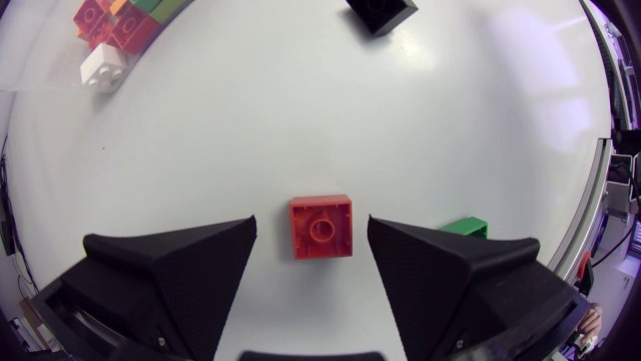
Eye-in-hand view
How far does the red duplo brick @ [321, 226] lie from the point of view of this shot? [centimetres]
About 11.8 centimetres from the camera.
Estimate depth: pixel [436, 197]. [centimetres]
About 13.6 centimetres.
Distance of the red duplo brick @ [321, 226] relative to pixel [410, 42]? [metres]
Best guess: 0.133 metres.
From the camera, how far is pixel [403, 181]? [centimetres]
About 13.5 centimetres.
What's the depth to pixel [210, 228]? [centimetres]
Estimated at 7.5 centimetres.
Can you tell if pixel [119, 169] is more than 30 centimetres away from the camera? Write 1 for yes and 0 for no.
0
